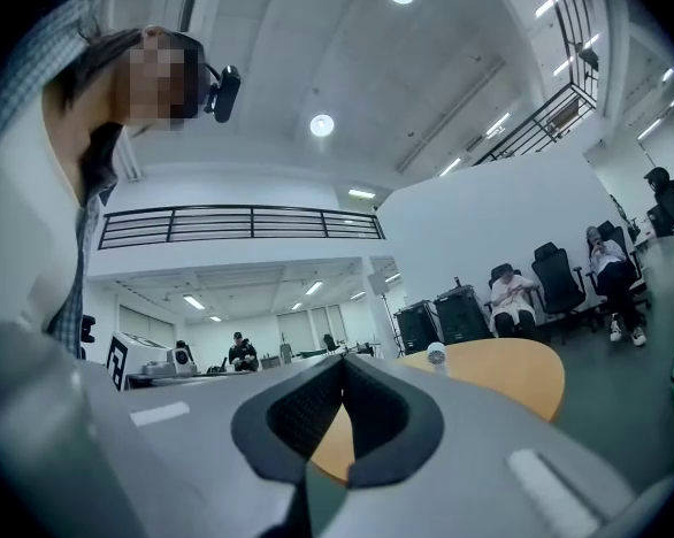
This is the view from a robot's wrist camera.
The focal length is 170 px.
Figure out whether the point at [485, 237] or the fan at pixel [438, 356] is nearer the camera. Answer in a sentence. Comparing how far the fan at pixel [438, 356] and the point at [485, 237] are from the camera, the nearer is the fan at pixel [438, 356].
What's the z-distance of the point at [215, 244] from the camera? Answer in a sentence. The depth of the point at [215, 244] is 8 feet.
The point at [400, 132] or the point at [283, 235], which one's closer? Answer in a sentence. When the point at [283, 235] and the point at [400, 132] are compared by distance to the camera, the closer is the point at [283, 235].
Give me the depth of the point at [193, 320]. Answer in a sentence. The point at [193, 320] is at a depth of 16 feet.
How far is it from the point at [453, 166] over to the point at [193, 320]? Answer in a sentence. Taking depth into account, the point at [453, 166] and the point at [193, 320] are 34 feet apart.
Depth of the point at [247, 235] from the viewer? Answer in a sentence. The point at [247, 235] sits 9 feet from the camera.
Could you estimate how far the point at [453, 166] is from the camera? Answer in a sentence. The camera sees the point at [453, 166] at a depth of 16 feet.
